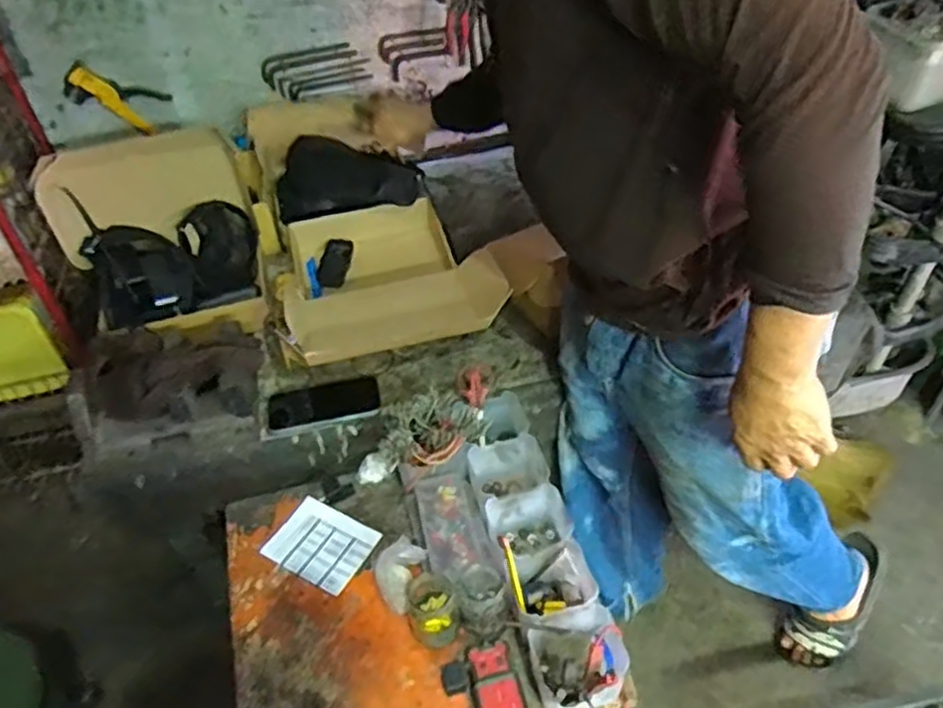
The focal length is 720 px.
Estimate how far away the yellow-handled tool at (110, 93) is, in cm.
131.5
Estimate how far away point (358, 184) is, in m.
1.306
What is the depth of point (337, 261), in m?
1.335
